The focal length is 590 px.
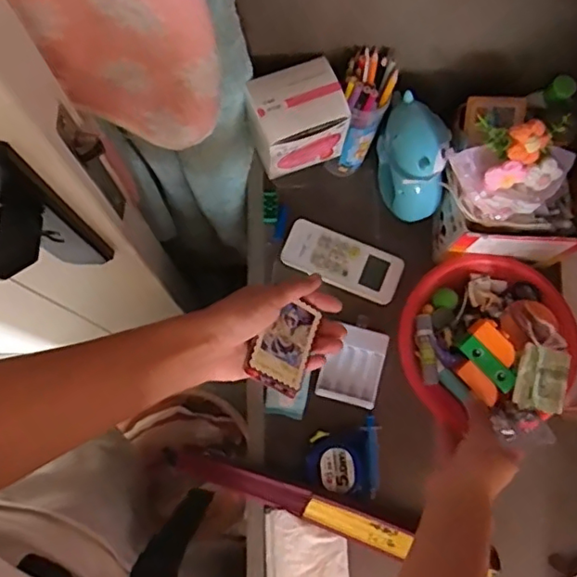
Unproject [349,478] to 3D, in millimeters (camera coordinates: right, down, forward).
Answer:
(59, 184, 569)

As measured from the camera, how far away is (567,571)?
22.48 inches

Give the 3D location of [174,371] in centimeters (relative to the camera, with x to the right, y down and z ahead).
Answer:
(-8.2, 6.0, 42.2)

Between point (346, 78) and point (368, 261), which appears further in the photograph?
point (368, 261)

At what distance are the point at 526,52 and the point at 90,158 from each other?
1.303ft

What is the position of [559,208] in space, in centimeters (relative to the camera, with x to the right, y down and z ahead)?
(26.2, -7.8, 56.7)

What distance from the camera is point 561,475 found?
0.618 meters

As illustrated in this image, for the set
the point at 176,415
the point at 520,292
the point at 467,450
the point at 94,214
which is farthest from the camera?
the point at 176,415

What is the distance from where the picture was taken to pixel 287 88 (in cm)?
51.6

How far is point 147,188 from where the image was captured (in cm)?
60.6

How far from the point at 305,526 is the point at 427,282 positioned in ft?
0.875

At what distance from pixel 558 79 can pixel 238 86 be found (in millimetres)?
306

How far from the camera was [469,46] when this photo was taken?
523 millimetres

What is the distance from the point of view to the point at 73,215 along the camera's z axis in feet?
1.427

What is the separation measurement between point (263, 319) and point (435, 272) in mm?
221

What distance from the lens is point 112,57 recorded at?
403mm

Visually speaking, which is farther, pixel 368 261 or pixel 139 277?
pixel 139 277

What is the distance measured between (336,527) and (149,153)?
40.1 centimetres

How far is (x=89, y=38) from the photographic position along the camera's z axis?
1.246ft

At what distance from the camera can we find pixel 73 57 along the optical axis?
15.54 inches

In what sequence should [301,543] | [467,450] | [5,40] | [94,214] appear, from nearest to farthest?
[5,40]
[94,214]
[467,450]
[301,543]

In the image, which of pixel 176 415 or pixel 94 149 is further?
pixel 176 415

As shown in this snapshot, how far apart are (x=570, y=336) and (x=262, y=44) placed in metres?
0.405
